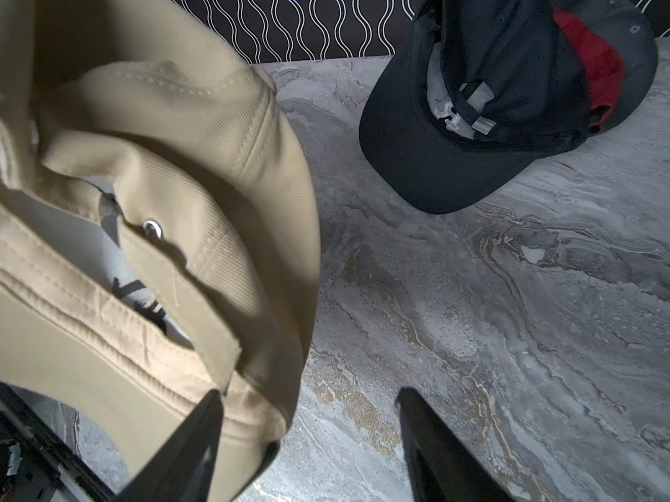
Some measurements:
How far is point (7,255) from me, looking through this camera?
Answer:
0.105 m.
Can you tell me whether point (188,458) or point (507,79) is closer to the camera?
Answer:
Point (188,458).
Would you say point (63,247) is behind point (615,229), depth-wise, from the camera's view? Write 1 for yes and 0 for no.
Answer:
0
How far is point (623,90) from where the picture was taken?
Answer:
0.332 m.
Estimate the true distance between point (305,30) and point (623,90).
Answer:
0.483 m.
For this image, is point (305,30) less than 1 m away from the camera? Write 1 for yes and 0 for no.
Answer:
1
